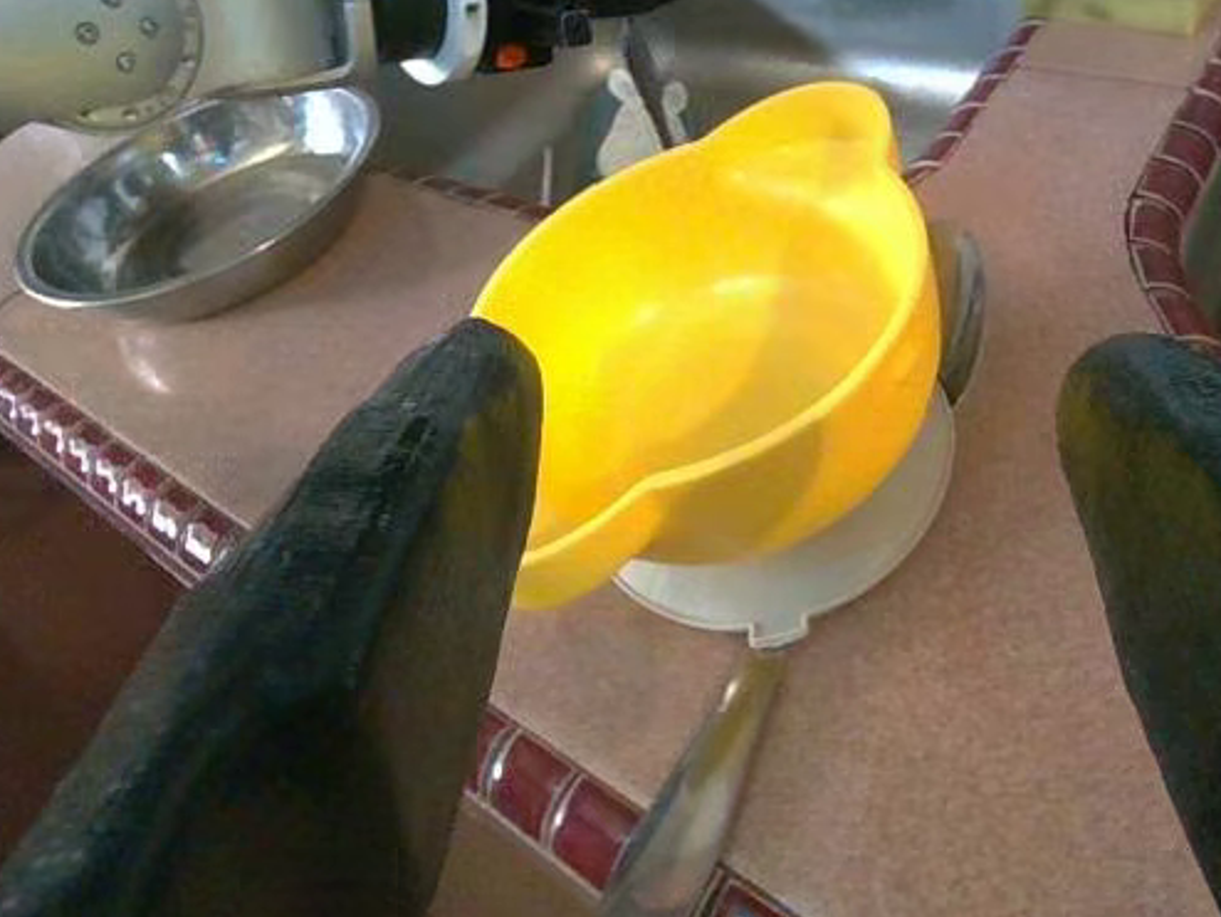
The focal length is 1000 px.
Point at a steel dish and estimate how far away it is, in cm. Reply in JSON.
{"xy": [198, 198], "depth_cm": 44.1}
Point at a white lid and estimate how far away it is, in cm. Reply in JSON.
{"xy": [858, 559], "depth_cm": 22.1}
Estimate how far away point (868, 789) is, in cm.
19.7
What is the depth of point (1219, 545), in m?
0.071
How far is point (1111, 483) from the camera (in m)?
0.089
